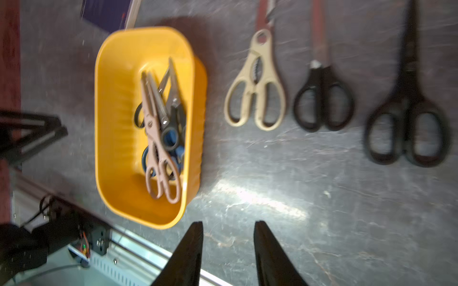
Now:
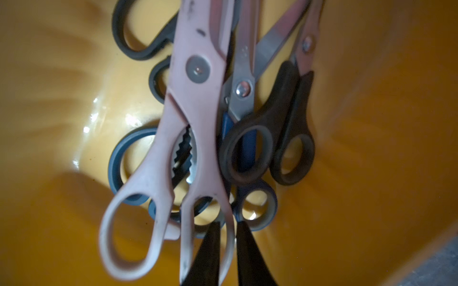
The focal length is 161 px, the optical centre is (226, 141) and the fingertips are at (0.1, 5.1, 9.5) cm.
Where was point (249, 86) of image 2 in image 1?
[166, 118]
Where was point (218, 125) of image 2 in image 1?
[162, 134]
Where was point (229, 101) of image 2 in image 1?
[162, 125]
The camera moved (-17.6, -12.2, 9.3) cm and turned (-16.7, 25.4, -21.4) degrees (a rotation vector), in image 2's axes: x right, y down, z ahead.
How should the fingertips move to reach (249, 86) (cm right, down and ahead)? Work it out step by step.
Match in image 1: (166, 118)
Lens distortion: small
Corrected for the turn = (166, 118) rotated by (16.7, -25.4, 21.4) degrees = (77, -1)
Disparity in x = 77 - 249 = -172 px
Pixels from centre = 77 - 226 = -149 px
Depth = (focal length * move right - pixels from centre * move ahead) / disparity = (161 * (-17.6) - (-149) * 9.3) / (-172) = (-2833.6 - (-1385.7)) / (-172) = -1447.9 / (-172) = 8.4 cm
Right of the camera ≈ 1.2 cm
Down from the camera ≈ -2.7 cm
Offset = (right, down, depth) - fingertips = (1.2, -2.7, 8.4) - (0.1, 5.1, 9.5) = (1.1, -7.8, -1.1) cm
Between the fingers? no
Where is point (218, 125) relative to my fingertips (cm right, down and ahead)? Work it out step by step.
Match in image 1: (162, 134)
Lens distortion: small
Corrected for the turn = (162, 134) rotated by (16.7, -25.4, 21.4) degrees = (64, 20)
Disparity in x = 64 - 218 = -154 px
Pixels from centre = 64 - 226 = -162 px
Depth = (focal length * move right - pixels from centre * move ahead) / disparity = (161 * (-17.6) - (-162) * 9.3) / (-154) = (-2833.6 - (-1506.6)) / (-154) = -1327 / (-154) = 8.6 cm
Right of the camera = (x - centre x) * depth / focal length = (218 - 226) * 8.6 / 161 = -0.4 cm
Down from the camera = (y - centre y) * depth / focal length = (125 - 141) * 8.6 / 161 = -0.9 cm
Offset = (right, down, depth) - fingertips = (-0.4, -0.9, 8.6) - (0.1, 5.1, 9.5) = (-0.5, -6.0, -0.9) cm
Between the fingers? no
